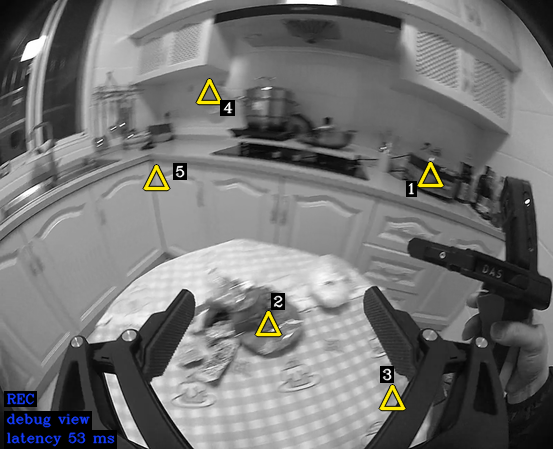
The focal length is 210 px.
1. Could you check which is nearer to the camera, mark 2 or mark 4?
mark 2
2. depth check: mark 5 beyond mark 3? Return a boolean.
true
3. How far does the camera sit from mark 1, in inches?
30.8in
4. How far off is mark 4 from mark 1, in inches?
60.2in
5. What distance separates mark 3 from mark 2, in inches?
9.0in
